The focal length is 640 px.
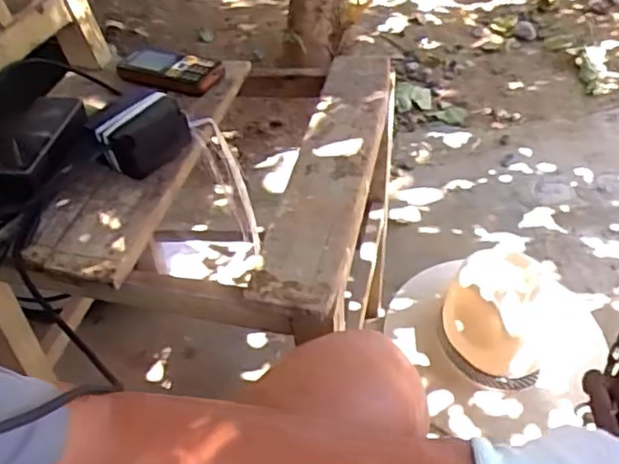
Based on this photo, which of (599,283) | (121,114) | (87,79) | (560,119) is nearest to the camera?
(121,114)

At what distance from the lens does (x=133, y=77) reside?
0.76 m

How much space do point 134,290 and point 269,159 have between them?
0.82 meters

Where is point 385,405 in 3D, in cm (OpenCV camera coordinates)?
(5.1, 11.7, 43.4)

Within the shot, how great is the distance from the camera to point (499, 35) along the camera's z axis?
171.4 cm

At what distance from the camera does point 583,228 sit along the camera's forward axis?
3.840ft

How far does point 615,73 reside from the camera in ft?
5.14

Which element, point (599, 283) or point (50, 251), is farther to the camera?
point (599, 283)

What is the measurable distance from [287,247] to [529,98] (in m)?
1.14

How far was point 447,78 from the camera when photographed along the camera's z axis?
5.234 feet

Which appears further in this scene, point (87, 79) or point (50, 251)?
point (87, 79)

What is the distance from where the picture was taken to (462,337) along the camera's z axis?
2.993 feet

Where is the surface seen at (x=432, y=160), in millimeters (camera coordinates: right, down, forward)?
(257, -150, 1341)

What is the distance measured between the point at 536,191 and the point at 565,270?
0.673ft

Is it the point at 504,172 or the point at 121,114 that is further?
the point at 504,172

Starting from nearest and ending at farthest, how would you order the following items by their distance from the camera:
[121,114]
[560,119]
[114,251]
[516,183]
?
[114,251]
[121,114]
[516,183]
[560,119]

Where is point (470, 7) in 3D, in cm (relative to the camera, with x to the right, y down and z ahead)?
(45.9, -64.0, 182.9)

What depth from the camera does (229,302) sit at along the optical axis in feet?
1.74

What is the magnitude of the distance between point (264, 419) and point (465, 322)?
23.05 inches

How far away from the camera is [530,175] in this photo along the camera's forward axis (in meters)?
1.28

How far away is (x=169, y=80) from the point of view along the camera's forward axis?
2.408 ft

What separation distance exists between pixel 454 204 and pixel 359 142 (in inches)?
24.94

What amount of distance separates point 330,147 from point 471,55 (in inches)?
45.89
